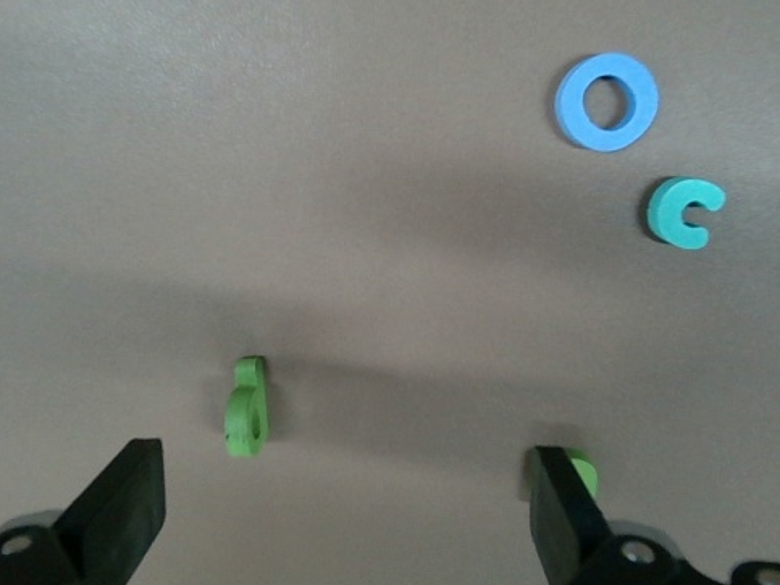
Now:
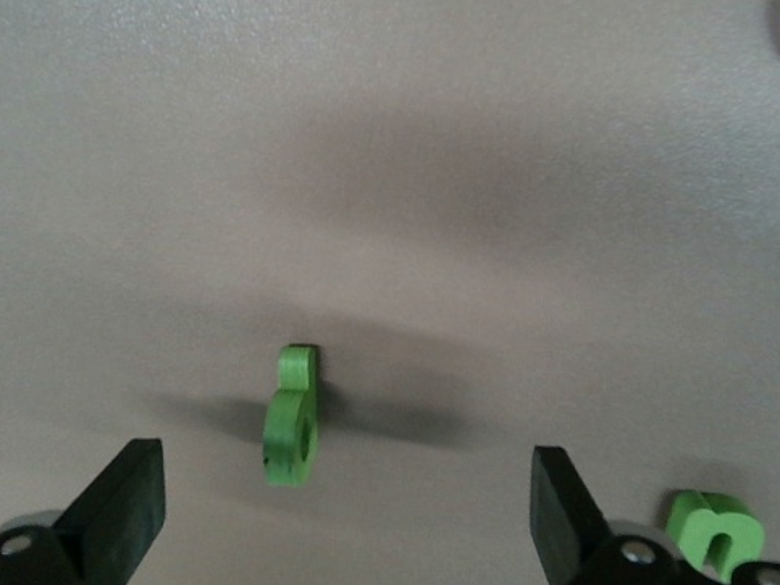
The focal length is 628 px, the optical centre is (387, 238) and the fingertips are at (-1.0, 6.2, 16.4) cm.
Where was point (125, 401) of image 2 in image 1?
[105, 382]
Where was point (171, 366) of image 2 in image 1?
[150, 357]
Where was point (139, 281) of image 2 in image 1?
[119, 292]
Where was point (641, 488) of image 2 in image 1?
[507, 448]
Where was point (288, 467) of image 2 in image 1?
[244, 442]
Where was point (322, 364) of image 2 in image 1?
[268, 366]
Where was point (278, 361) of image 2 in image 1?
[233, 367]
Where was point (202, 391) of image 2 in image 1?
[172, 375]
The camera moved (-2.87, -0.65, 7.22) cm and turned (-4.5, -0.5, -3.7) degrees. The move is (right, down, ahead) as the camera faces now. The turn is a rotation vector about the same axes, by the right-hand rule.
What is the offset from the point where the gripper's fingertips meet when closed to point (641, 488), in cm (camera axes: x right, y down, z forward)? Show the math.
In image 1: (507, 448)
Lens distortion: small
Without the rotation = (507, 448) rotated by (4.5, 0.5, 3.7) degrees = (498, 402)
Shift in x = 498 − 641 = -143 px
Pixels from centre = 498 − 387 = 111 px
Depth = (focal length × move right − pixels from centre × move ahead) ÷ shift = (628 × (-2.87) − 111 × 7.22) ÷ (-143) = (-1802.36 − 801.42) ÷ (-143) = -2603.78 ÷ (-143) = 18.2 cm
Right of the camera = (x − centre x) × depth ÷ focal length = (641 − 387) × 18.2 ÷ 628 = 7.4 cm
Down from the camera = (y − centre y) × depth ÷ focal length = (488 − 238) × 18.2 ÷ 628 = 7.2 cm
From the fingertips = (right, down, depth) − fingertips = (7.4, 7.2, 18.2) − (-1.0, 6.2, 16.4) = (8.4, 1.0, 1.8) cm
Between the fingers? no
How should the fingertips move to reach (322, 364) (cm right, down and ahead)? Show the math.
In image 1: (268, 366)
Lens distortion: small
Without the rotation = (268, 366) rotated by (4.5, 0.5, 3.7) degrees = (269, 308)
Shift in y = 308 − 364 = -56 px
Pixels from centre = 308 − 238 = 70 px
Depth = (focal length × move down − pixels from centre × move ahead) ÷ shift = (628 × (-0.65) − 70 × 7.22) ÷ (-56) = (-408.2 − 505.4) ÷ (-56) = -913.6 ÷ (-56) = 16.3 cm
Right of the camera = (x − centre x) × depth ÷ focal length = (322 − 387) × 16.3 ÷ 628 = -1.7 cm
Down from the camera = (y − centre y) × depth ÷ focal length = (364 − 238) × 16.3 ÷ 628 = 3.3 cm
From the fingertips = (right, down, depth) − fingertips = (-1.7, 3.3, 16.3) − (-1.0, 6.2, 16.4) = (-0.7, -2.9, -0.1) cm
Between the fingers? no
